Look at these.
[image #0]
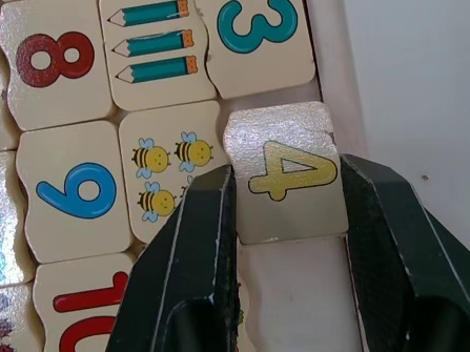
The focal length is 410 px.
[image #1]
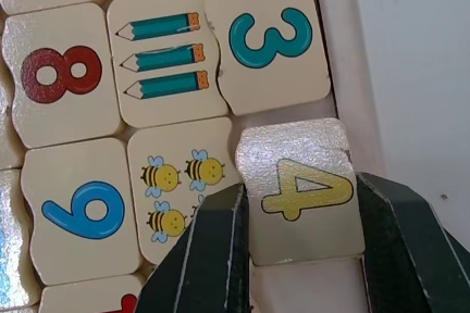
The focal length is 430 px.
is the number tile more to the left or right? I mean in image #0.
left
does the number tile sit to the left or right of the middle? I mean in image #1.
left
